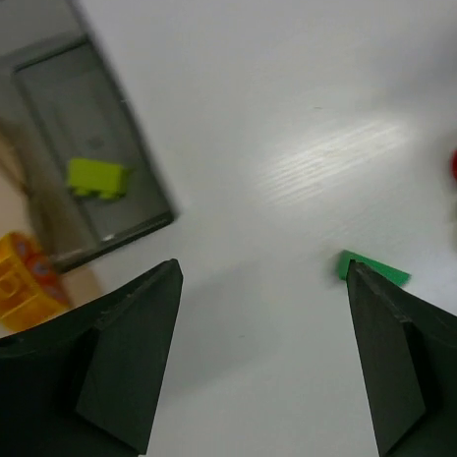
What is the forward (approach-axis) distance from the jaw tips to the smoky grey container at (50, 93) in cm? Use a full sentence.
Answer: Moving straight along its axis, the tool tip reaches the level of the smoky grey container after 17.3 cm.
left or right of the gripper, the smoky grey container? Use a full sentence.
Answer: With the gripper as reference, the smoky grey container sits to the left.
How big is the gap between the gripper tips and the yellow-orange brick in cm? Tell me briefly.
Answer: The yellow-orange brick lies roughly 19.3 cm from the fingertips.
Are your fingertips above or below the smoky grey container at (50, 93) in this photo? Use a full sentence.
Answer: In the photo, the fingertips are below the smoky grey container at (50, 93).
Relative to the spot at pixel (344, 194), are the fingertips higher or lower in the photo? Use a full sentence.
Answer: The fingertips are lower in the photo.
